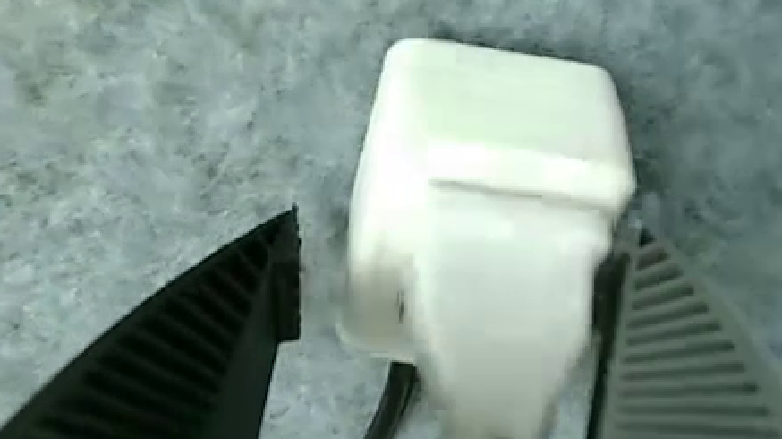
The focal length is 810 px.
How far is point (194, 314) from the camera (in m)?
0.103
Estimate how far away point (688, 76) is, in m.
0.109
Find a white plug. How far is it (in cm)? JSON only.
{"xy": [494, 185], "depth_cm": 9.7}
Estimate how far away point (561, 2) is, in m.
0.102
